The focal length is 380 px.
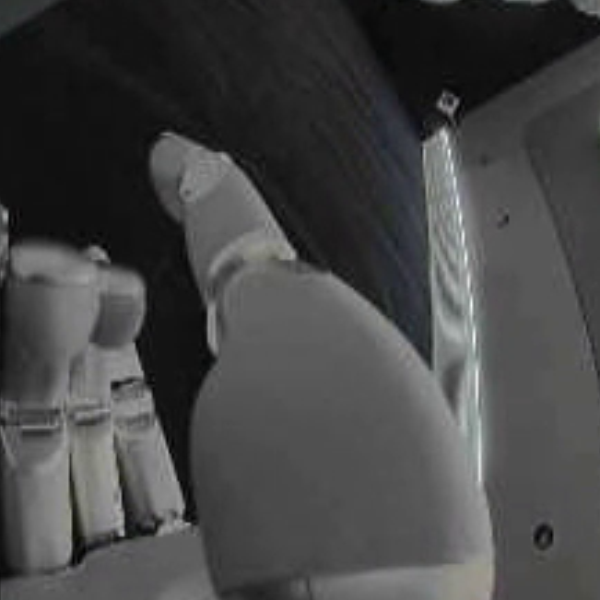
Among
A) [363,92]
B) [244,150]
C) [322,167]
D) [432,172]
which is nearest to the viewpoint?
[244,150]

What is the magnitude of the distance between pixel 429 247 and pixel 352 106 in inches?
35.26

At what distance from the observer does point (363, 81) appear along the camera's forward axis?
2267mm

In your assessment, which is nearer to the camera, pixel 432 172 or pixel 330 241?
pixel 330 241

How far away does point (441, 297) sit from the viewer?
2.119m

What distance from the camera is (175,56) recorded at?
934 mm

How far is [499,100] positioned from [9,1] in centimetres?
353.4

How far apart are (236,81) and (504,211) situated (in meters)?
1.886

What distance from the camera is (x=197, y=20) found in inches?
41.86

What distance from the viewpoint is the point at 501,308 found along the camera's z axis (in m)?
1.935

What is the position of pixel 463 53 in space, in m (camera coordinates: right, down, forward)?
(1.437, -1.589, 2.823)

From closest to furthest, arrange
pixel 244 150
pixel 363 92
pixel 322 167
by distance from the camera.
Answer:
1. pixel 244 150
2. pixel 322 167
3. pixel 363 92

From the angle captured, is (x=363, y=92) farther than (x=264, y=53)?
Yes

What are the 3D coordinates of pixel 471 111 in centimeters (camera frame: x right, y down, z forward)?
(157.5, -129.5, 310.3)

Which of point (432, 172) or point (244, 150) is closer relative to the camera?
point (244, 150)

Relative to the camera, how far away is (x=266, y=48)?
1.376m

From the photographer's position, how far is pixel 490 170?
254.6 centimetres

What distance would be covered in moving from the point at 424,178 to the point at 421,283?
3.597 feet

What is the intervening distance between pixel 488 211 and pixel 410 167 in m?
0.574

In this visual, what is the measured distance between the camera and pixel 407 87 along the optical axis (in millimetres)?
3116

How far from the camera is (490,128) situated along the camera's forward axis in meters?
2.802

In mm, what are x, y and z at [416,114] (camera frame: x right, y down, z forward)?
(1100, -1312, 3254)

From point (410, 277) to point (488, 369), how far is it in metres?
0.536
